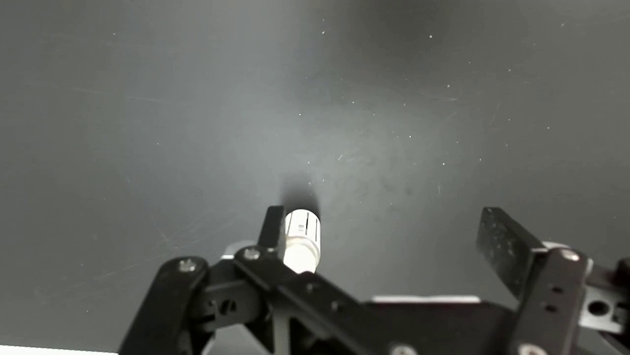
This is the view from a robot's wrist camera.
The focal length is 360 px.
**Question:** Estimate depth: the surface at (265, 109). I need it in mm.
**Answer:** 437 mm

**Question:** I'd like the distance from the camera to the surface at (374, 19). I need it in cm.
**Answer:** 40.4 cm

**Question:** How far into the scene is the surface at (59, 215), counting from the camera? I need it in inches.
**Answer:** 19.2 in

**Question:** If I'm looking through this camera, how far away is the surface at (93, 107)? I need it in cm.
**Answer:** 44.0 cm

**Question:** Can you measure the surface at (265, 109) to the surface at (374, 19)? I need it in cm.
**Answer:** 16.1 cm

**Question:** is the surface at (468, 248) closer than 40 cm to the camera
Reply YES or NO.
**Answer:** NO

